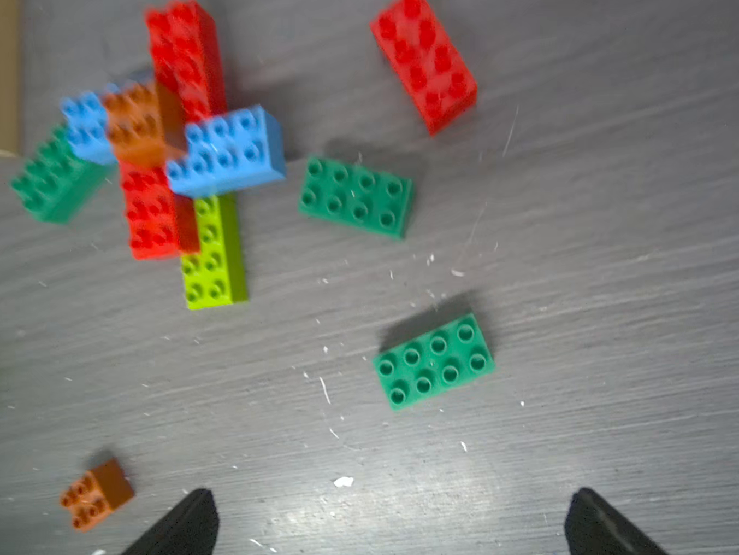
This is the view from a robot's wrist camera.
(1) distance gripper fingertips→the dark green brick located at (433, 361)? A rough figure will do.
Solution: 114 mm
